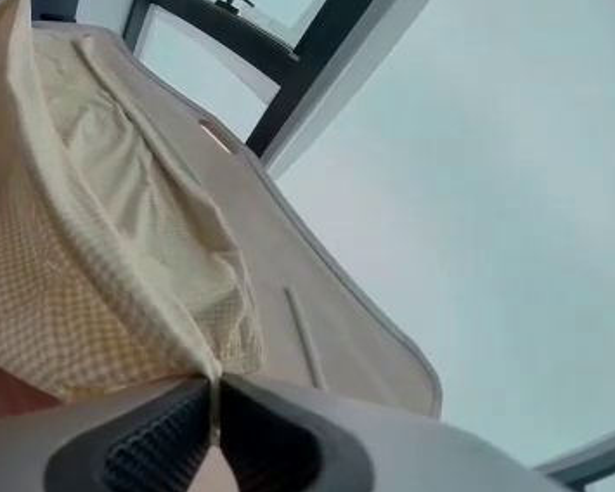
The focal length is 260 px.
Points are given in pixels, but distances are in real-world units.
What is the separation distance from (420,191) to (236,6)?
0.860 m

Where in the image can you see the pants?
[94,215]

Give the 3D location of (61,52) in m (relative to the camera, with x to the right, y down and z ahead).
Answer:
(-0.503, -0.455, 0.322)

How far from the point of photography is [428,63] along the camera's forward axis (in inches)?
24.15

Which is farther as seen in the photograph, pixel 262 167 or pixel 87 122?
pixel 262 167

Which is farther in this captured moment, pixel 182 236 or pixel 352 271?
pixel 352 271

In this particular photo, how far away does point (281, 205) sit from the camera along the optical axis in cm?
47.8

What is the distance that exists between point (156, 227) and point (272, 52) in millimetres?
712

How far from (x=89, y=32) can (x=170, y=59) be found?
1.460 feet

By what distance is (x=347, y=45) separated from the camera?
59.7 cm

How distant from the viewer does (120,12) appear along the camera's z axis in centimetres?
69.9

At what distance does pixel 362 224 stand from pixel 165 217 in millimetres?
653

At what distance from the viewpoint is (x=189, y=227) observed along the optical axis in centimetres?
29.2

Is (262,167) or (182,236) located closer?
(182,236)

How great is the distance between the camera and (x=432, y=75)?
24.50 inches

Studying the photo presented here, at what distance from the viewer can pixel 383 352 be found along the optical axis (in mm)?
428

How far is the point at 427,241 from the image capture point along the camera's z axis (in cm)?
77.3

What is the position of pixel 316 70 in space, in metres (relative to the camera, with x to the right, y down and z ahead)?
(0.048, -0.455, 0.627)
